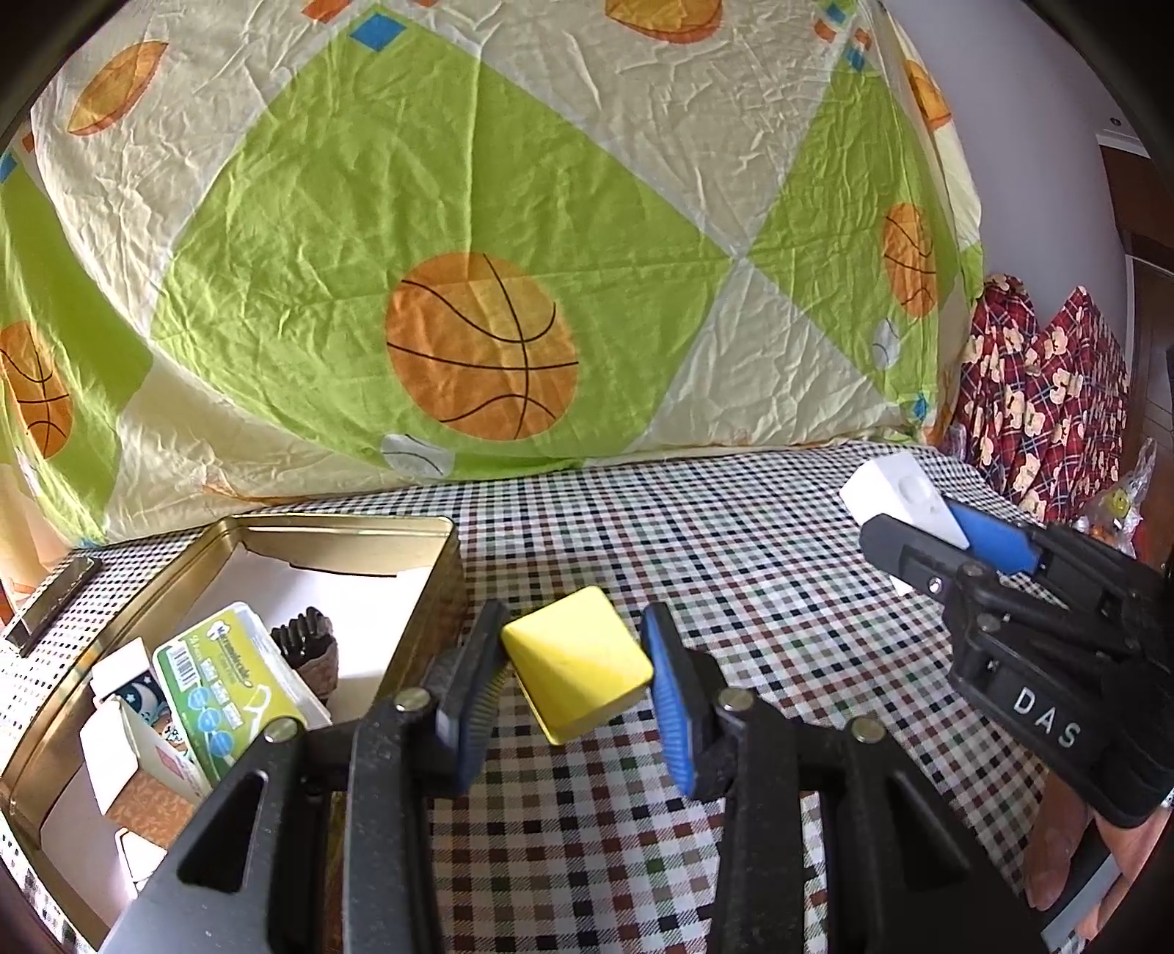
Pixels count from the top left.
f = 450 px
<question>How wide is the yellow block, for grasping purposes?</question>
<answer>2.8 centimetres</answer>
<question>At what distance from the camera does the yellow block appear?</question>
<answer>9.8 centimetres</answer>
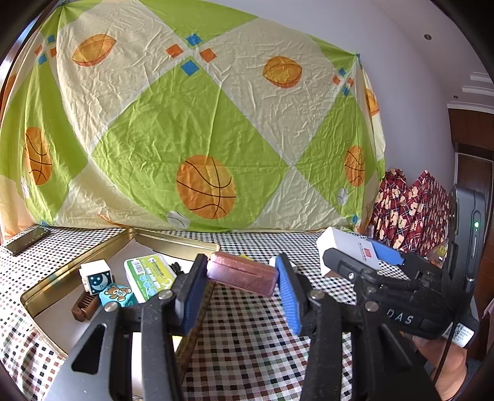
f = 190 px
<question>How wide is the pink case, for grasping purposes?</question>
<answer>1.7 centimetres</answer>
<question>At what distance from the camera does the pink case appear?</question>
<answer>10.0 centimetres</answer>
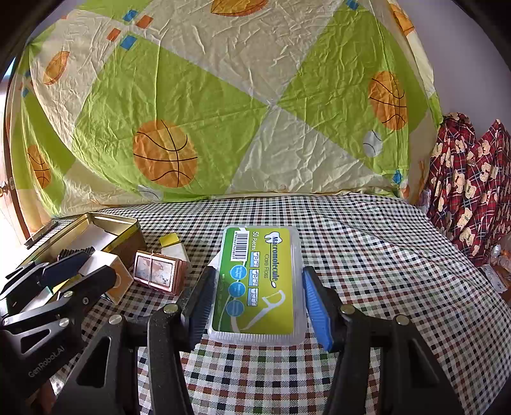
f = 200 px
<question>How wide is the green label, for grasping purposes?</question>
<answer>4.2 centimetres</answer>
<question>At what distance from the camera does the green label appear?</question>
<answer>10.3 centimetres</answer>
